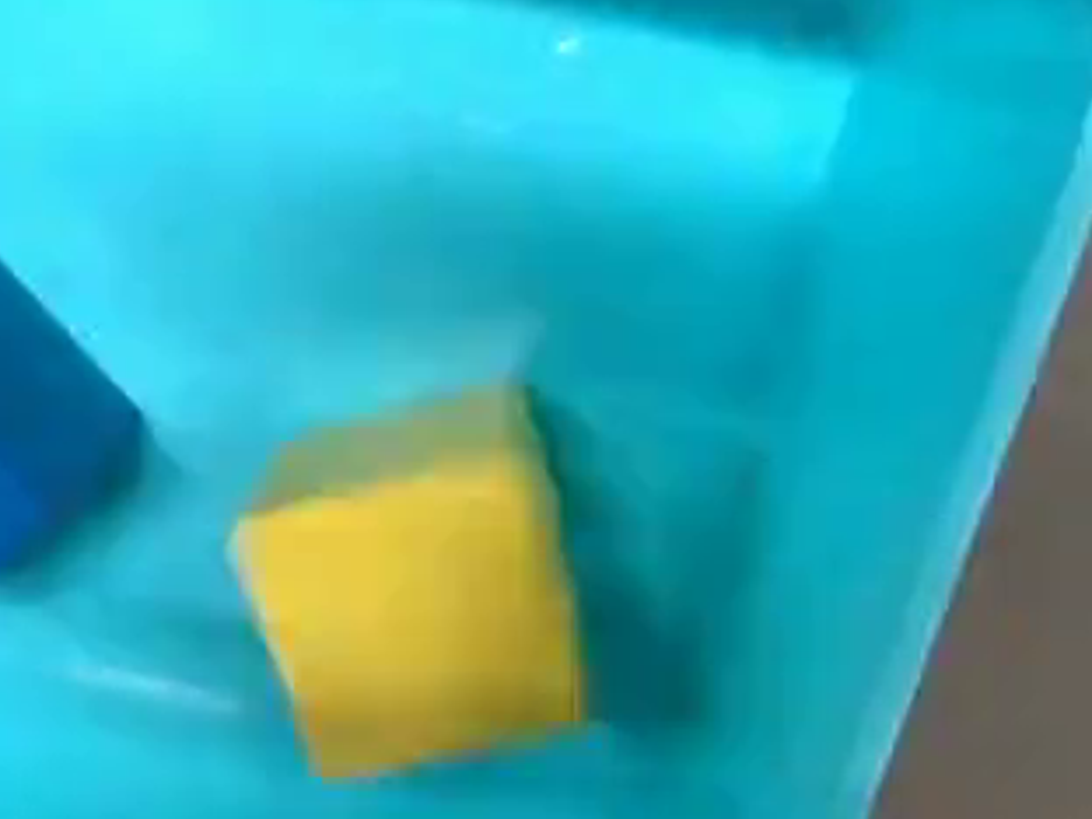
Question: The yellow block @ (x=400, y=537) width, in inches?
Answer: 1.9

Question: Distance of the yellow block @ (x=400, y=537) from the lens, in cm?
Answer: 20.9

